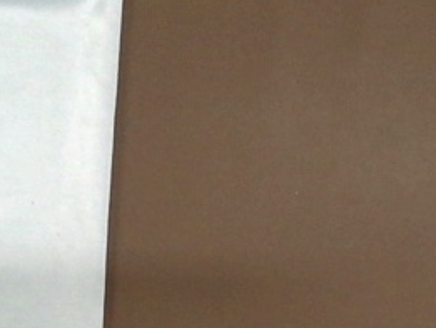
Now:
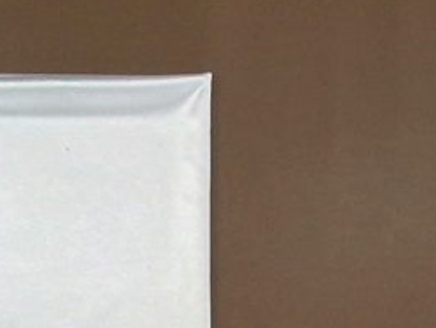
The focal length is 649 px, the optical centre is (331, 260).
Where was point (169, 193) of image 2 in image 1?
[62, 111]
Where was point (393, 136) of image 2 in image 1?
[350, 66]
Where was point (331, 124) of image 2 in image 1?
[274, 44]
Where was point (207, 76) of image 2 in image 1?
out of view
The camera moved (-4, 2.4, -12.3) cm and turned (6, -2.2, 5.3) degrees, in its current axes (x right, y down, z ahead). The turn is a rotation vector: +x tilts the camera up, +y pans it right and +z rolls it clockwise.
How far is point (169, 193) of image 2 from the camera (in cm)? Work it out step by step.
In image 1: (62, 111)
Lens distortion: small
Without the rotation = (62, 111) rotated by (-6, 2.2, -5.3) degrees = (86, 206)
Disparity in x = 86 - 169 = -83 px
Pixels from centre = 86 - 331 = -245 px
Depth = (focal length × move right - pixels from centre × move ahead) / disparity = (649 × (-4) - (-245) × (-12.3)) / (-83) = (-2596 - 3013.5) / (-83) = -5609.5 / (-83) = 67.6 cm
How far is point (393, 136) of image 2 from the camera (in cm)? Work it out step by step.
In image 1: (350, 66)
Lens distortion: small
Without the rotation = (350, 66) rotated by (-6, 2.2, -5.3) degrees = (360, 136)
Disparity in x = 360 - 393 = -33 px
Pixels from centre = 360 - 331 = 29 px
Depth = (focal length × move right - pixels from centre × move ahead) / disparity = (649 × (-4) - 29 × (-12.3)) / (-33) = (-2596 - (-356.7)) / (-33) = -2239.3 / (-33) = 67.9 cm
